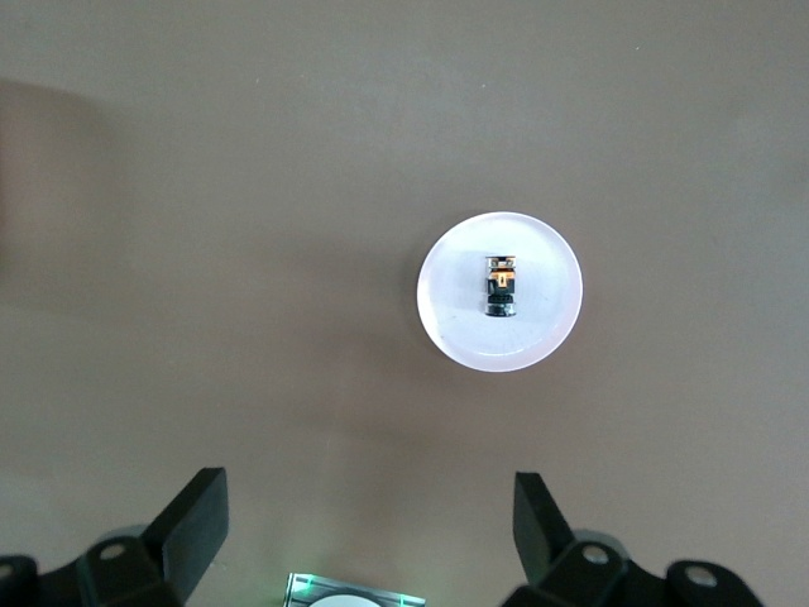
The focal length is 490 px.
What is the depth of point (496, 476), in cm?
63.2
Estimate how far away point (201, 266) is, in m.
0.578
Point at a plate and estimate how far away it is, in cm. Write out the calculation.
Position in the image: (482, 342)
Endpoints: (417, 292), (582, 292)
Span in the image = 582 - 417 = 165 px
Actual span ≈ 18.7 cm
Distance = focal length · actual span / span in the image = 490 · 18.7 / 165 = 55.5 cm
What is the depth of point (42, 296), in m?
0.596
